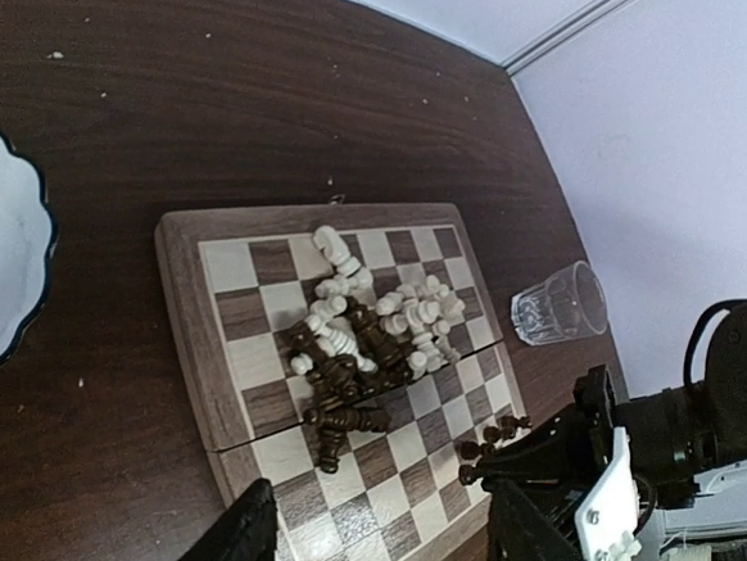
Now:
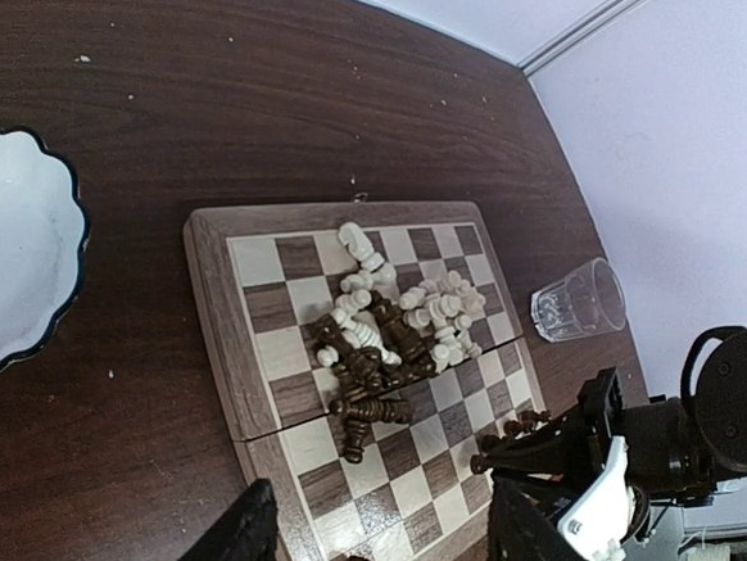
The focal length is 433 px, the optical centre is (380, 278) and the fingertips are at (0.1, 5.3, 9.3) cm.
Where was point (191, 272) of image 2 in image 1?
[163, 277]
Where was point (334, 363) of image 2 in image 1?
[308, 372]
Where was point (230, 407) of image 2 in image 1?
[202, 417]
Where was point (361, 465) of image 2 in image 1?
[336, 475]
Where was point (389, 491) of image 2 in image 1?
[366, 500]
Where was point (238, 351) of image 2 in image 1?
[209, 359]
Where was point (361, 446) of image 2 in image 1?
[336, 455]
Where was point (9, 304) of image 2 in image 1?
out of view
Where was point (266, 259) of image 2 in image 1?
[239, 264]
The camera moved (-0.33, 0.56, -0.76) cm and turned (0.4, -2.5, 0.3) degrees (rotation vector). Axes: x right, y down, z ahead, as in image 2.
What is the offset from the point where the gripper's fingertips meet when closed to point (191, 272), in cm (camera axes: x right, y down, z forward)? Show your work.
Match in image 1: (163, 277)
Lens distortion: too large to triangulate
Depth ≈ 25.2 cm
Right of the camera ≈ -11.7 cm
Down from the camera ≈ -0.4 cm
From the fingertips = (right, down, depth) - fingertips = (-11.7, -0.4, 25.2) - (0.1, 5.3, 9.3) = (-11.8, -5.7, 15.9) cm
Is that point where the fingertips would close? no
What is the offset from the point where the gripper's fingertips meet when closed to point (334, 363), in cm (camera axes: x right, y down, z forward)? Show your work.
Match in image 1: (308, 372)
Lens distortion: small
Corrected for the turn = (308, 372) rotated by (-0.4, 2.5, -0.3) degrees = (328, 375)
Shift in y = 375 - 363 = 12 px
Pixels from centre = 375 - 278 = 97 px
Depth = (focal length × move down - pixels from centre × move ahead) / shift = (433 × 0.56 - 97 × (-0.76)) / 12 = (242.48 - (-73.72)) / 12 = 316.2 / 12 = 26.3 cm
Right of the camera ≈ -2.9 cm
Down from the camera ≈ 5.3 cm
From the fingertips = (right, down, depth) - fingertips = (-2.9, 5.3, 26.3) - (0.1, 5.3, 9.3) = (-3.0, 0.0, 17.0) cm
Is that point where the fingertips would close? no
